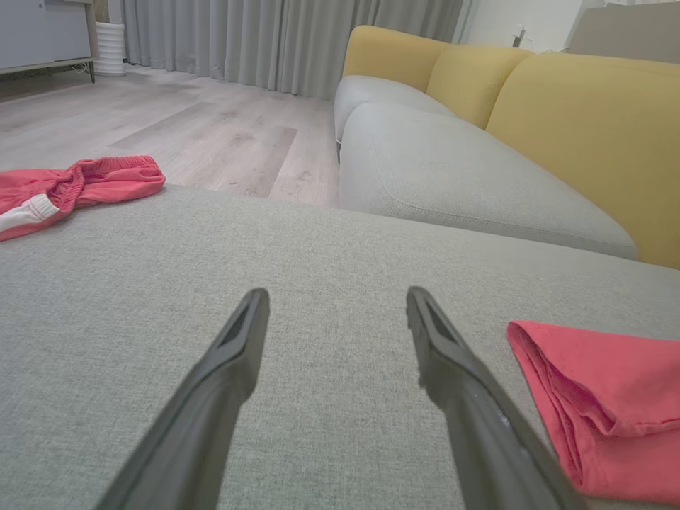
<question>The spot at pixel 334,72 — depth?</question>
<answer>133.0 inches.</answer>
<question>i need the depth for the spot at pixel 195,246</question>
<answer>Estimated at 11.8 inches.</answer>
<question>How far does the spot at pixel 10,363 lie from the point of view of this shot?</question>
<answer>The spot at pixel 10,363 sits about 7.1 inches away.</answer>
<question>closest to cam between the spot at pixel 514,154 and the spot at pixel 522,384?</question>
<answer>The spot at pixel 522,384 is in front.</answer>
